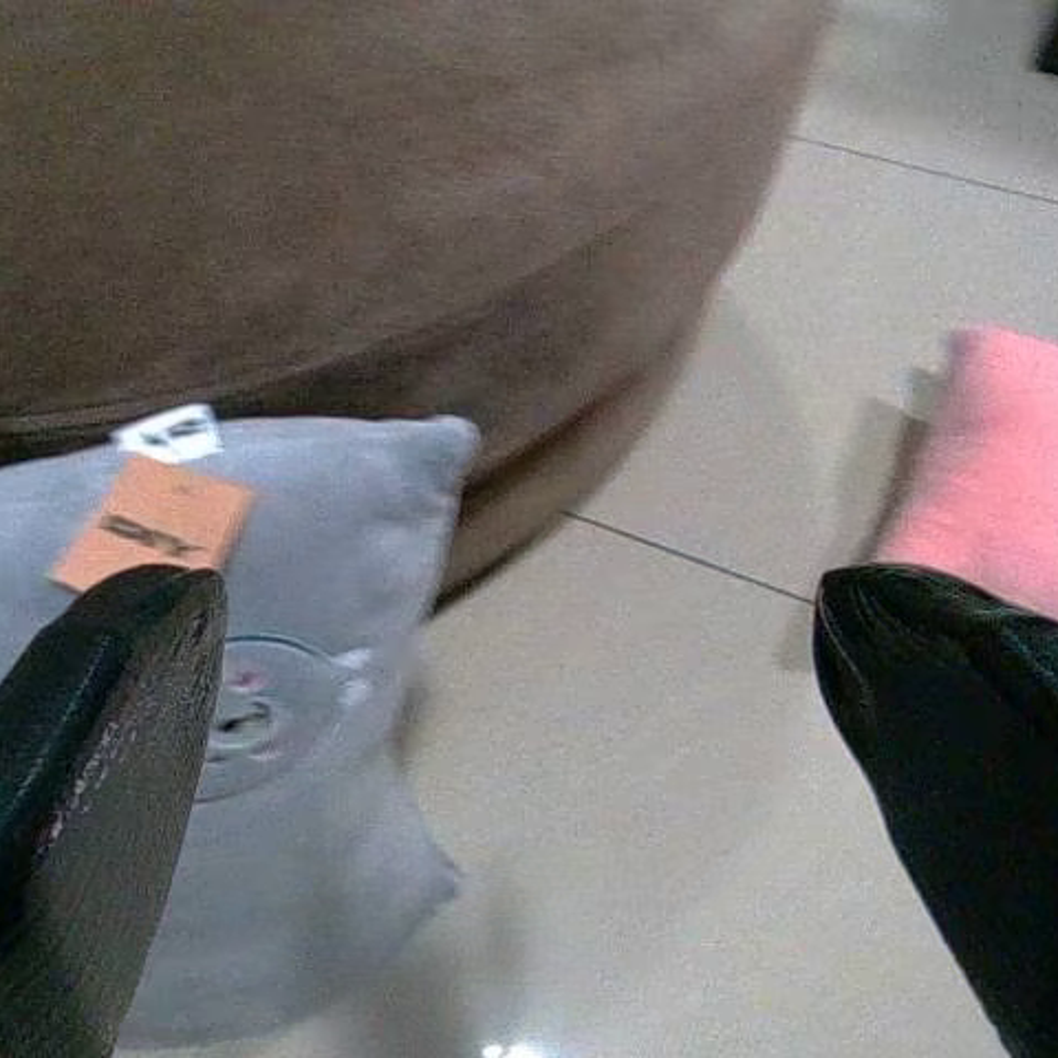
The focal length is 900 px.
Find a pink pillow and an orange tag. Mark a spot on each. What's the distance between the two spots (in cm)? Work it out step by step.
Pink pillow: pixel (1034, 490), depth ≈ 57.2 cm
Orange tag: pixel (173, 516), depth ≈ 26.9 cm
Difference across the image ≈ 46.2 cm
Depth difference = 57.2 − 26.9 = 30.3 cm
Total distance = √(difference across the image² + depth difference²) = √(46.2² + 30.3²) = 55.2 cm
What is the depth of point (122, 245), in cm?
31.6
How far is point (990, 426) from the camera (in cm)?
61.0
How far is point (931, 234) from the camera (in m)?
0.854
